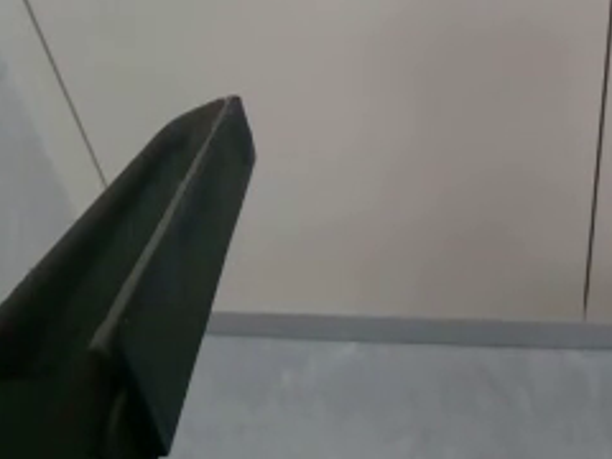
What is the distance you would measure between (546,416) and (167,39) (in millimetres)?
507

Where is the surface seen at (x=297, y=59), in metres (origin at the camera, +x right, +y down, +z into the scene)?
(-0.005, -0.122, 0.599)

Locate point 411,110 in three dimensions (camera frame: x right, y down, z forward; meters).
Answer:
(0.079, -0.088, 0.609)

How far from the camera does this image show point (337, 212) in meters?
0.705

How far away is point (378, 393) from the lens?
867 millimetres

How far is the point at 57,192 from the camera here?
733 mm

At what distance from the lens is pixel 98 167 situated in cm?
72.7

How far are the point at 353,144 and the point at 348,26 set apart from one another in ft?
0.350

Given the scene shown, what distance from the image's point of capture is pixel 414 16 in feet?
1.798

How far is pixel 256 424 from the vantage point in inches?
34.43

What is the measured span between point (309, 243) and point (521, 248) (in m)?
0.184

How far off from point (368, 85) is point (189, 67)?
131mm

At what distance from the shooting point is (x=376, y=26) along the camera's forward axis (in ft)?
1.845

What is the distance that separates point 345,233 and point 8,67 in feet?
0.940

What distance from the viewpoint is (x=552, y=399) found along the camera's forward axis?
0.820 m

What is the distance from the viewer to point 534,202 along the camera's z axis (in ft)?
2.124

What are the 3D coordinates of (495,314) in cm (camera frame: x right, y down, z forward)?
(17.7, 8.1, 75.9)

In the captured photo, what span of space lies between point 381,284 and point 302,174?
0.141 m
